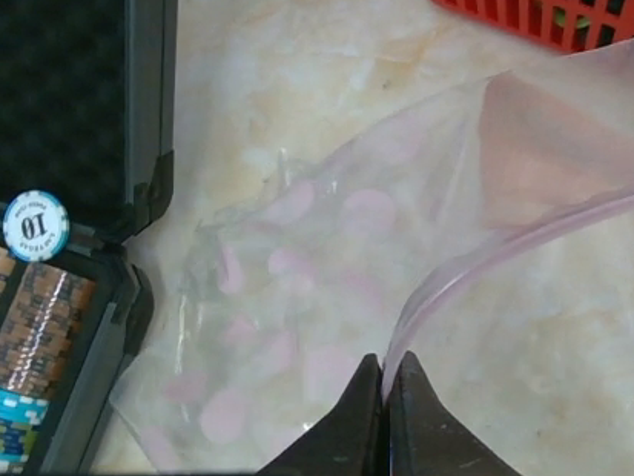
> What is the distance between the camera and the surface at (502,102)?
The depth is 41.7 cm.
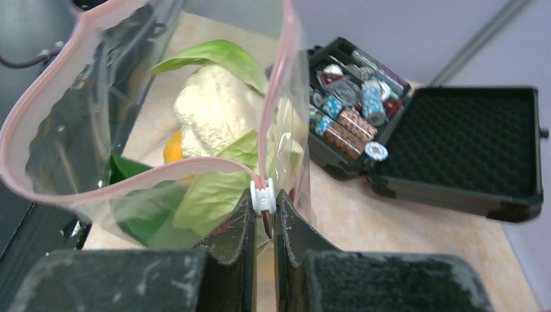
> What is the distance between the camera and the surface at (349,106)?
The depth is 50.9 cm.
